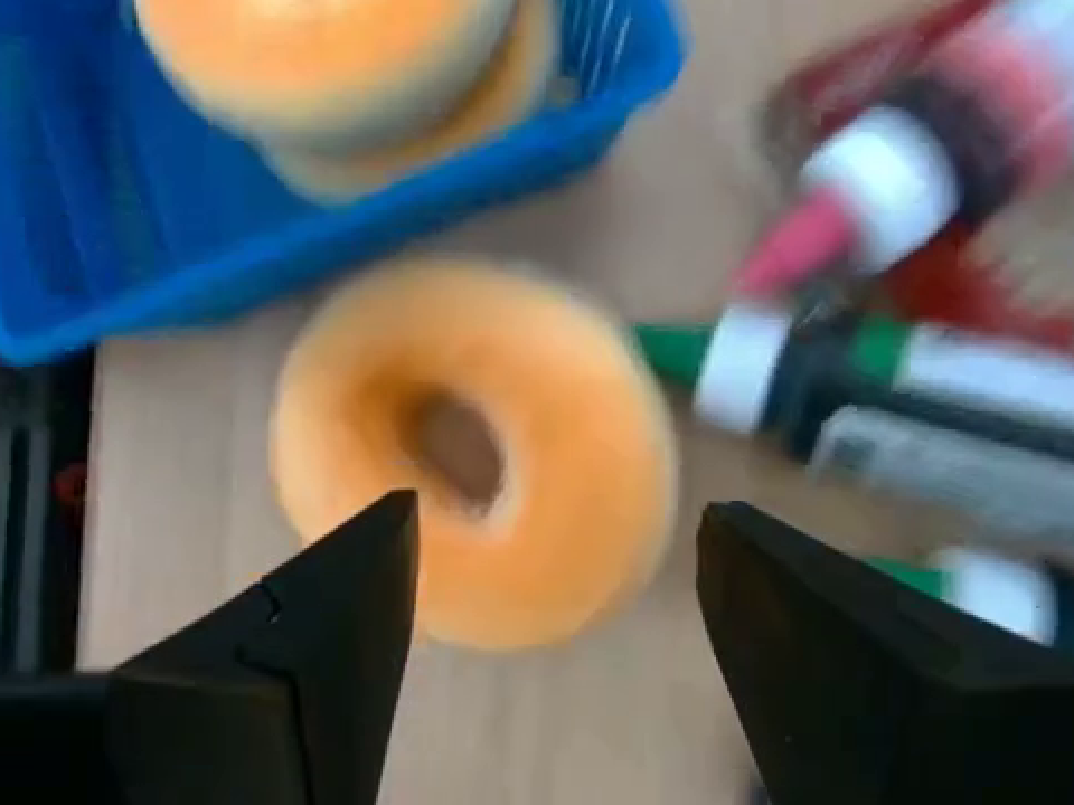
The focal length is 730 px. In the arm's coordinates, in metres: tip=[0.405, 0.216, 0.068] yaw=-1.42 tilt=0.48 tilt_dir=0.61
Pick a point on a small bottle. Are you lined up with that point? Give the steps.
Small bottle: pixel (1059, 70)
Going straight down, the gripper lands at: (589, 505)
Gap right in the picture ~ 0.083 m
Gap up in the picture ~ 0.078 m
Picture right, in the arm's axes = (cos(yaw), sin(yaw)) = (cos(-1.42), sin(-1.42)) = (0.150, -0.989)
Picture up, in the arm's axes = (-sin(yaw), cos(yaw)) = (0.989, 0.150)
Move = gap right * picture right + gap up * picture up = 0.083 * (0.150, -0.989) + 0.078 * (0.989, 0.150) = (0.090, -0.070) m
New position = tip + move = (0.405, 0.216) + (0.090, -0.070) = (0.495, 0.146) m
Distance to move = sqrt(0.090**2 + (-0.070)**2) = 0.114 m
Lined up (within 0.02 m)? 0.114 >= 0.02, so no
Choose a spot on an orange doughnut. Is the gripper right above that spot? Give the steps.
Orange doughnut: pixel (457, 327)
Going straight down, the gripper lands at: (589, 505)
Gap right in the picture ~ -0.028 m
Gap up in the picture ~ 0.037 m
Picture right, in the arm's axes = (cos(yaw), sin(yaw)) = (cos(-1.42), sin(-1.42)) = (0.150, -0.989)
Picture up, in the arm's axes = (-sin(yaw), cos(yaw)) = (0.989, 0.150)
Move = gap right * picture right + gap up * picture up = -0.028 * (0.150, -0.989) + 0.037 * (0.989, 0.150) = (0.032, 0.033) m
New position = tip + move = (0.405, 0.216) + (0.032, 0.033) = (0.437, 0.249) m
Distance to move = sqrt(0.032**2 + 0.033**2) = 0.046 m
Lined up (within 0.02 m)? 0.046 >= 0.02, so no
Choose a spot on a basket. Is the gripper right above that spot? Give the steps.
Basket: pixel (133, 226)
Going straight down, the gripper lands at: (589, 505)
Gap right in the picture ~ -0.131 m
Gap up in the picture ~ 0.074 m
Picture right, in the arm's axes = (cos(yaw), sin(yaw)) = (cos(-1.42), sin(-1.42)) = (0.150, -0.989)
Picture up, in the arm's axes = (-sin(yaw), cos(yaw)) = (0.989, 0.150)
Move = gap right * picture right + gap up * picture up = -0.131 * (0.150, -0.989) + 0.074 * (0.989, 0.150) = (0.054, 0.141) m
New position = tip + move = (0.405, 0.216) + (0.054, 0.141) = (0.459, 0.357) m
Distance to move = sqrt(0.054**2 + 0.141**2) = 0.151 m
Lined up (within 0.02 m)? 0.151 >= 0.02, so no
